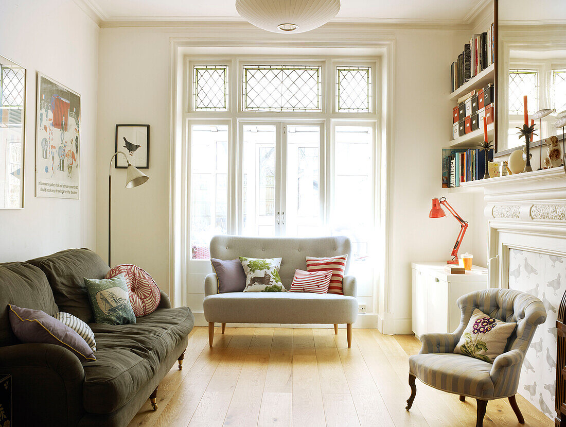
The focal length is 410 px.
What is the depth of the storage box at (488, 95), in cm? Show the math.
Edge pixels: (488, 84), (488, 104)
Actual size ≈ 16.3 cm
Size in the image = 104 − 84 = 20 px
Distance = focal length × actual size ÷ size in the image = 410 × 16.3 ÷ 20 = 334.1 cm
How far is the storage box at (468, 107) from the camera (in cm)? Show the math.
Edge pixels: (467, 98), (468, 116)
Actual size ≈ 15.8 cm
Size in the image = √((468 − 467)² + (116 − 98)²) = 18 px
Distance = focal length × actual size ÷ size in the image = 410 × 15.8 ÷ 18 = 359.9 cm
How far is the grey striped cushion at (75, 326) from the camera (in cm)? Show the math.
Edge pixels: (55, 314), (96, 350)
Actual size ≈ 29.4 cm
Size in the image = √((96 − 55)² + (350 − 314)²) = 55 px
Distance = focal length × actual size ÷ size in the image = 410 × 29.4 ÷ 55 = 219.2 cm
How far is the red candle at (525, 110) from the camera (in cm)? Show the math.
Edge pixels: (525, 95), (526, 125)
Actual size ≈ 19.4 cm
Size in the image = √((526 − 525)² + (125 − 95)²) = 30 px
Distance = focal length × actual size ÷ size in the image = 410 × 19.4 ÷ 30 = 265.1 cm
